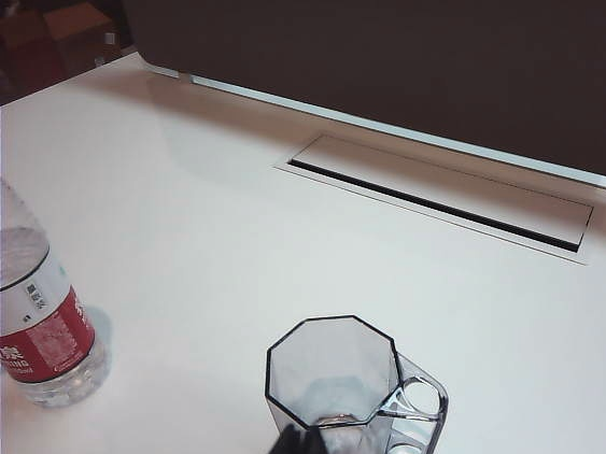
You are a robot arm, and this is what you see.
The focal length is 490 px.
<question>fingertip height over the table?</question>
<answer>24.5cm</answer>
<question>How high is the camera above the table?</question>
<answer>33.5cm</answer>
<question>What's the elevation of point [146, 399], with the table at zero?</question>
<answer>0.0cm</answer>
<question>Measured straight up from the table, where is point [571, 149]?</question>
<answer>4.7cm</answer>
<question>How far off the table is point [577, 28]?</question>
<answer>18.3cm</answer>
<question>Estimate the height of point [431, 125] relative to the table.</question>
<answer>3.5cm</answer>
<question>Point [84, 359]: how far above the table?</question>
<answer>3.7cm</answer>
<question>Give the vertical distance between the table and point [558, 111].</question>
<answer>9.0cm</answer>
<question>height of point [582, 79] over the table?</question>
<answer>13.2cm</answer>
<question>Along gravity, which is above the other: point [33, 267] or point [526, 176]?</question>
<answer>point [33, 267]</answer>
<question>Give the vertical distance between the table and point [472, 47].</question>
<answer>14.7cm</answer>
